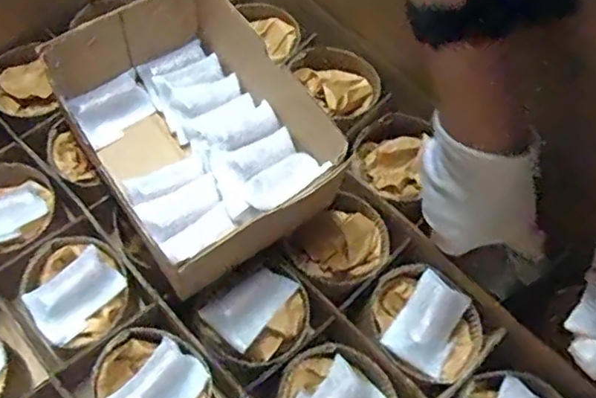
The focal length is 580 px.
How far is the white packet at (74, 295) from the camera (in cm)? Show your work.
Edge pixels: (110, 257), (44, 339)
Real size ≈ 8.2 cm
Size in pixels = √((110 - 44)² + (339 - 257)²) = 105 px
Depth = focal length × real size / size in pixels = 580 × 8.2 / 105 = 45.3 cm
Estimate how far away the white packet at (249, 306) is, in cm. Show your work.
Edge pixels: (283, 275), (225, 342)
Real size ≈ 6.8 cm
Size in pixels = √((283 - 225)² + (342 - 275)²) = 89 px
Depth = focal length × real size / size in pixels = 580 × 6.8 / 89 = 44.3 cm
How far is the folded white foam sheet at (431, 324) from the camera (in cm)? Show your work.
Edge pixels: (455, 288), (406, 362)
Real size ≈ 6.8 cm
Size in pixels = √((455 - 406)² + (362 - 288)²) = 89 px
Depth = focal length × real size / size in pixels = 580 × 6.8 / 89 = 44.3 cm
